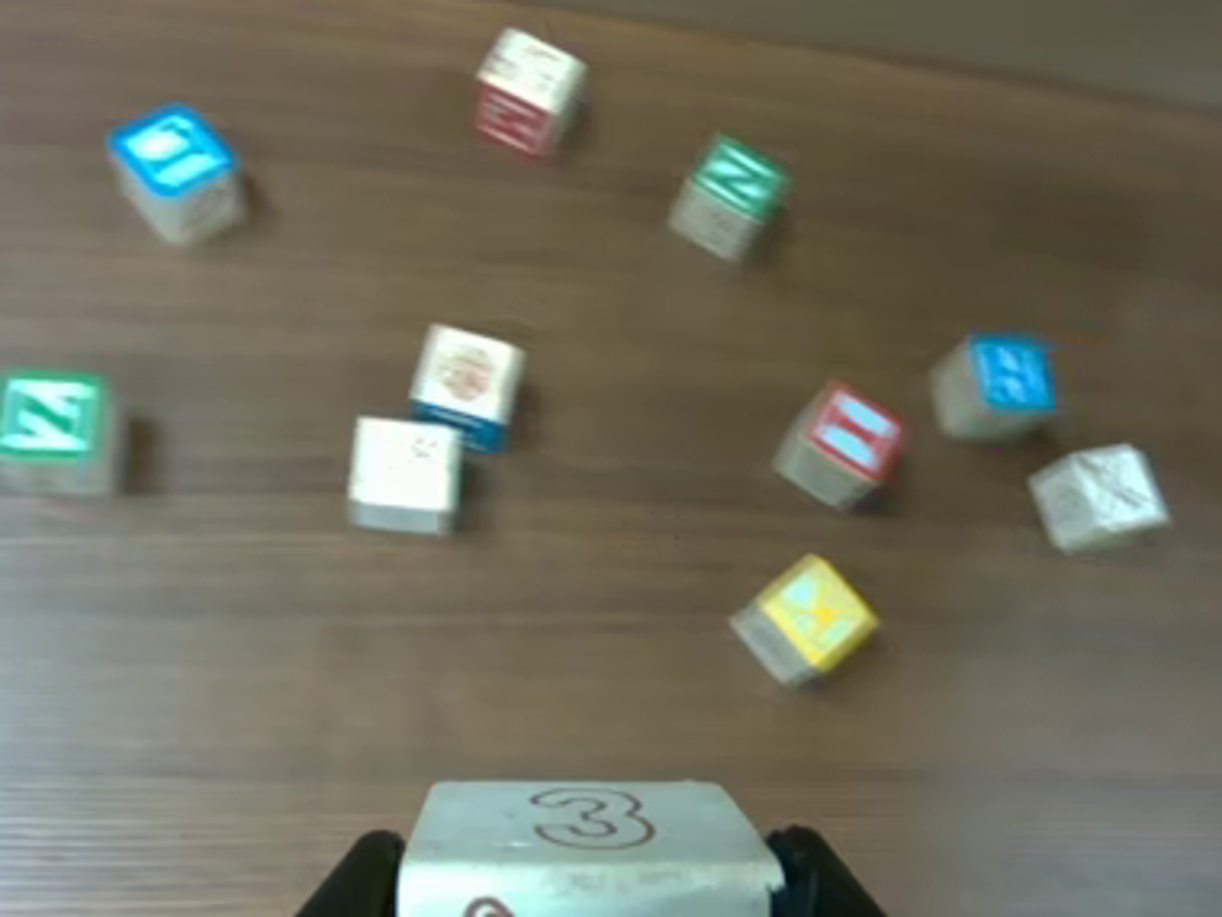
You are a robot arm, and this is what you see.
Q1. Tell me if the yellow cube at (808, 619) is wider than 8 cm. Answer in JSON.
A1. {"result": false}

